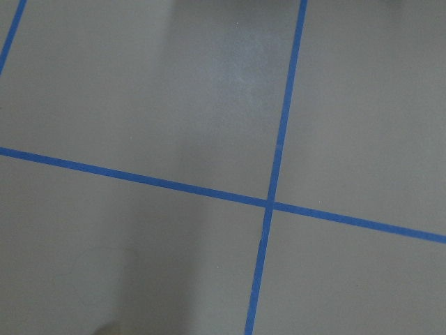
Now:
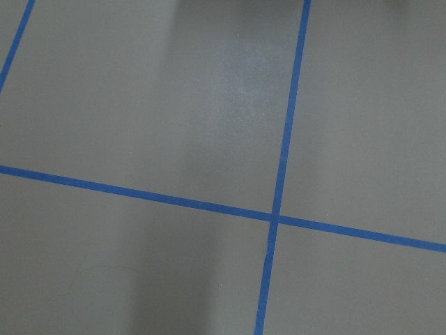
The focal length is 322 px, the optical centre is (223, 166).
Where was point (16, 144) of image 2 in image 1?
[15, 126]
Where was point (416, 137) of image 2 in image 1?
[407, 128]
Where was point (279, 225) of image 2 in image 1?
[274, 211]
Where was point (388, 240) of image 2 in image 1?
[376, 227]
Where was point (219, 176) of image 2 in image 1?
[216, 163]
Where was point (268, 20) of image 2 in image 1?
[268, 9]
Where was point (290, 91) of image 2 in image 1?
[288, 80]
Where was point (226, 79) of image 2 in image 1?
[224, 67]
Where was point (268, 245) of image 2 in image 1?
[262, 230]
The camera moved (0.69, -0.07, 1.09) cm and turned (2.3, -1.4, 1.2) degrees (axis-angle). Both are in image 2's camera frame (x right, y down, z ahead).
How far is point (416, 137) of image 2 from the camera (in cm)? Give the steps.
Same point in image 1: (407, 128)
Lens distortion: small
With the camera's turn undone = (407, 128) rotated by (-2.3, 1.4, -1.2) degrees = (416, 137)
Disparity in x = 416 - 416 = 0 px, too small to triangulate
Estimated depth ≈ 42.9 cm
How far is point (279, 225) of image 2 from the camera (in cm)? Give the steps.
Same point in image 1: (274, 211)
Lens distortion: small
With the camera's turn undone = (274, 211) rotated by (-2.3, 1.4, -1.2) degrees = (284, 223)
Disparity in x = 284 - 279 = 5 px, too small to triangulate
Estimated depth ≈ 40.3 cm
